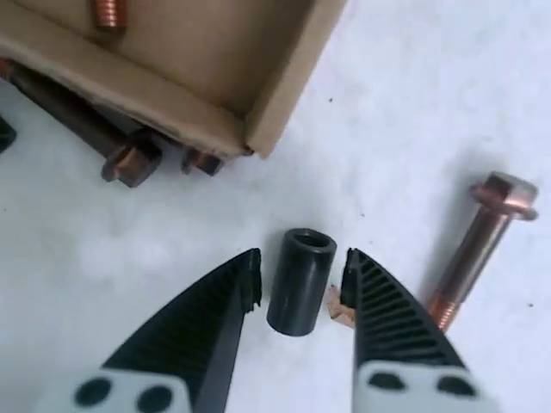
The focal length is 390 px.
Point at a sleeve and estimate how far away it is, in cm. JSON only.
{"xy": [299, 288], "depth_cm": 13.7}
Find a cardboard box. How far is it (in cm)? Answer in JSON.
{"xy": [284, 95], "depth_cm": 9.6}
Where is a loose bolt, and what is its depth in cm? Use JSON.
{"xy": [478, 249], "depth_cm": 14.0}
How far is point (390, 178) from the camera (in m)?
0.148
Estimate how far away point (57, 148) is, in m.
0.145
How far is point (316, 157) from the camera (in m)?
0.146
